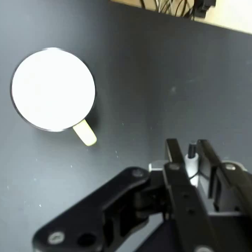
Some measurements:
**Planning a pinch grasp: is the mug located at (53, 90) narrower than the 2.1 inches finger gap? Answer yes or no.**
No

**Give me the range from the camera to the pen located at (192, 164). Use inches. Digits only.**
6.3

